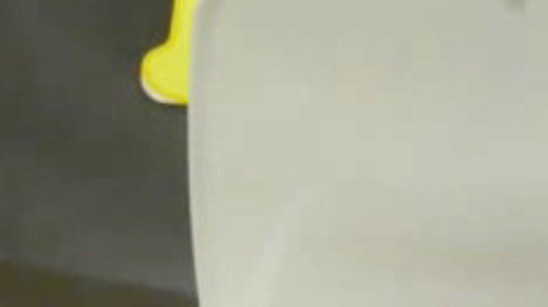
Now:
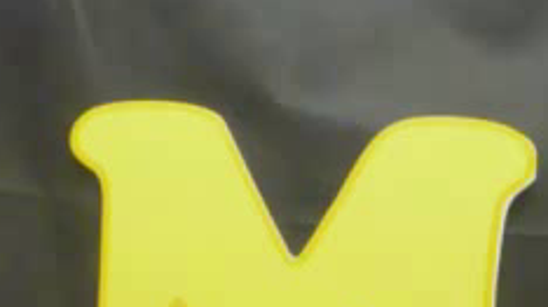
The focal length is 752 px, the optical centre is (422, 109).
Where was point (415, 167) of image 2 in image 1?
out of view
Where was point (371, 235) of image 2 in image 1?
out of view
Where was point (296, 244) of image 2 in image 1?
out of view
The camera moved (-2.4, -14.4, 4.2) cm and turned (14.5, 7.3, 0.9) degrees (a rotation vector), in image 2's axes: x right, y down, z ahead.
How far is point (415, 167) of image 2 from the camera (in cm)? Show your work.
In image 1: out of view, so can't triangulate
Depth ≈ 53.7 cm
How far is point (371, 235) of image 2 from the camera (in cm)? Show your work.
In image 1: out of view, so can't triangulate
Depth ≈ 52.4 cm
